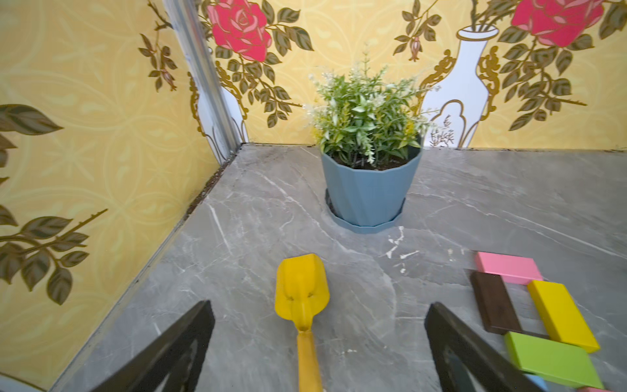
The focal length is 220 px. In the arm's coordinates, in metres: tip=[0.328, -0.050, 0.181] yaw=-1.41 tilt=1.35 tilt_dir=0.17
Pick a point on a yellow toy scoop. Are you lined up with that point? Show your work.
Yellow toy scoop: at (301, 292)
Spot straight below the gripper: below the picture
Error right in the picture ≈ -0.026 m
Error up in the picture ≈ 0.084 m
Picture right, in the arm's axes = (cos(yaw), sin(yaw)) = (cos(-1.41), sin(-1.41)) = (0.160, -0.987)
Picture up, in the arm's axes = (-sin(yaw), cos(yaw)) = (0.987, 0.160)
Move = error right × picture right + error up × picture up = -0.026 × (0.160, -0.987) + 0.084 × (0.987, 0.160) = (0.079, 0.039) m
Target = tip + move = (0.328, -0.050) + (0.079, 0.039) = (0.407, -0.011) m
Distance to move = √(0.079² + 0.039²) = 0.088 m
Lined up (within 0.02 m)? 0.088 ≥ 0.02, so no
